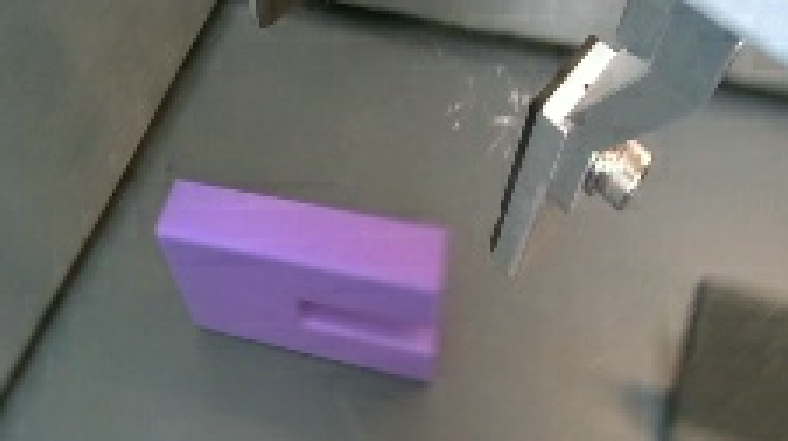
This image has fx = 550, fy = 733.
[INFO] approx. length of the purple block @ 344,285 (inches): 4
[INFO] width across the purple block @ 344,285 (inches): 2
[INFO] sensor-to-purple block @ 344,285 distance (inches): 7
